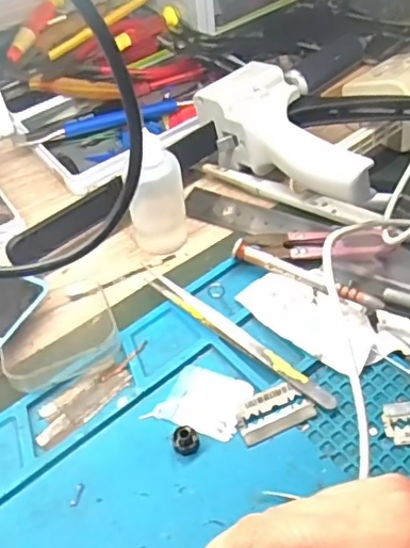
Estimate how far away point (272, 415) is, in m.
0.306
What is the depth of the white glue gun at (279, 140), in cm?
39.6
